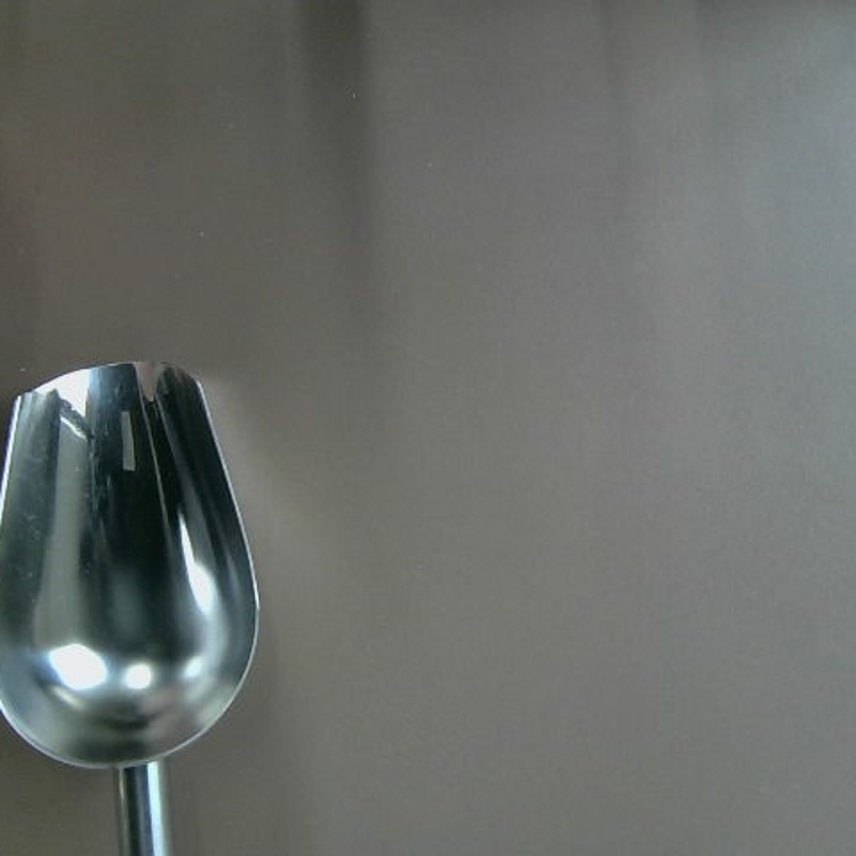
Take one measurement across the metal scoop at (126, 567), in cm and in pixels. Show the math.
Real span ≈ 14.6 cm
Endpoints: (103, 766), (150, 364)
Apparent span = √((150 − 103)² + (766 − 364)²) = 405 px
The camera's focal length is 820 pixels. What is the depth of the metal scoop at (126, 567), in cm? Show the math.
Depth = focal length × real span ÷ apparent span = 820 × 14.6 ÷ 405 = 29.6 cm
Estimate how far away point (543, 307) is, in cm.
33.7
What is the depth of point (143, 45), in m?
0.328
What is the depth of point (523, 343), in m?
0.336
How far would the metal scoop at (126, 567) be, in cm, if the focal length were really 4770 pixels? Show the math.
Depth = focal length × real span ÷ apparent span = 4770 × 14.6 ÷ 405 = 172.0 cm
